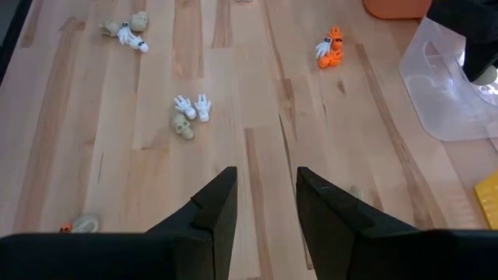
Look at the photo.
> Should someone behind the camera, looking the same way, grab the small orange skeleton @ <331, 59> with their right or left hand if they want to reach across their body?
Left
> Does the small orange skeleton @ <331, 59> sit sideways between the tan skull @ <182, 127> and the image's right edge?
Yes
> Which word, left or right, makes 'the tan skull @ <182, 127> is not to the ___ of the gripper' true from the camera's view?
Right
